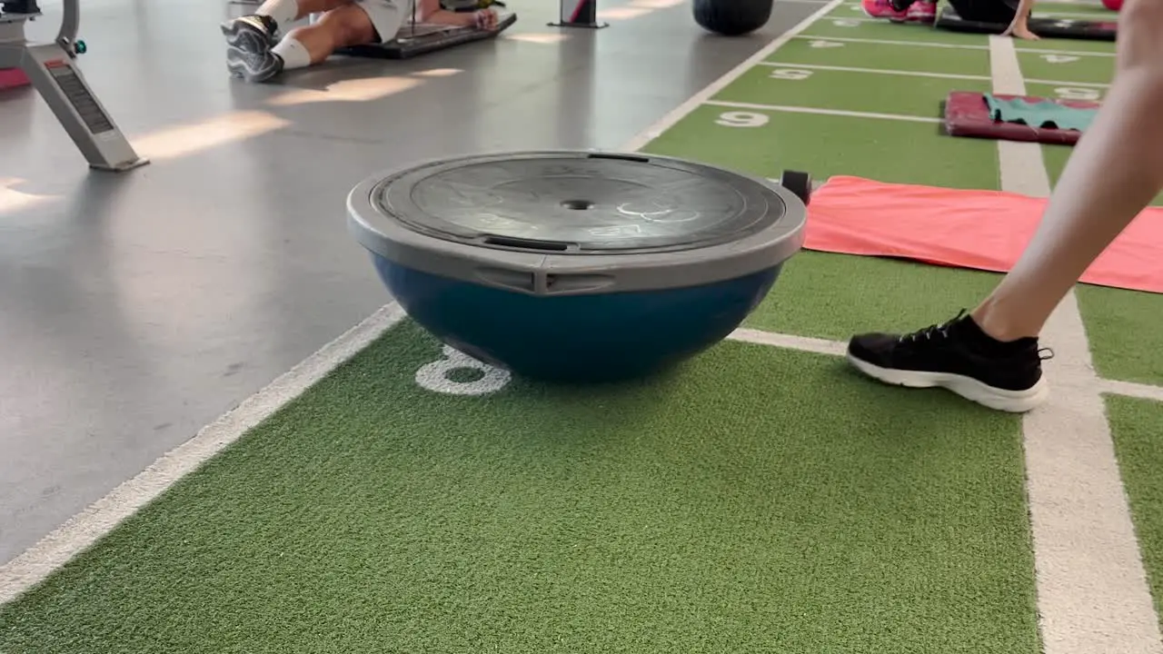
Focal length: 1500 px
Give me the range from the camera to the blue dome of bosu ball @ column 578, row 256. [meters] I'd estimate 1.932 m.
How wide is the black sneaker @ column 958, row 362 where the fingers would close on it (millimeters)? Around 112 mm, I'd say.
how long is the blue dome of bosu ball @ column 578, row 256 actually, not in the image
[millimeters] 596 mm, roughly.
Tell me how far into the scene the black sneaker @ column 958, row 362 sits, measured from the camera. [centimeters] Close to 215.9 cm.
